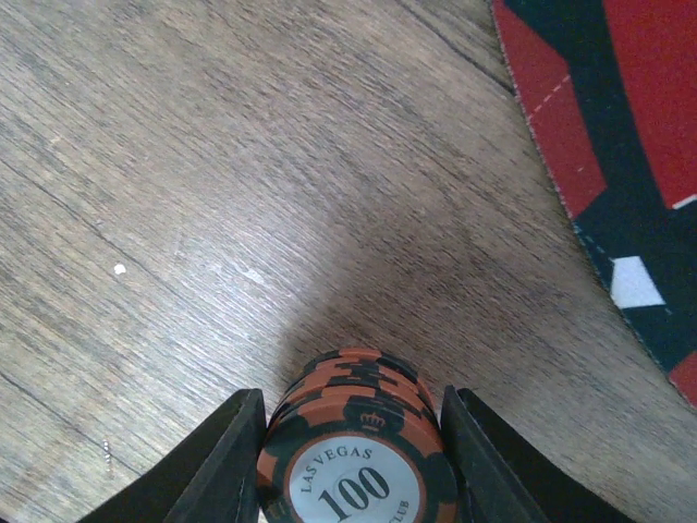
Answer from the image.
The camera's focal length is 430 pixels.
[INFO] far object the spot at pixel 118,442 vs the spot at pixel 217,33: spot at pixel 118,442
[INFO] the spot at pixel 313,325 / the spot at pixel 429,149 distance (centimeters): 5.0
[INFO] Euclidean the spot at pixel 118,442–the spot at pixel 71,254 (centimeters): 5.4
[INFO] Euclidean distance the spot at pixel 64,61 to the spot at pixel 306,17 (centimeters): 5.9
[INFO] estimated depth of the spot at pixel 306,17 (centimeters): 9.3
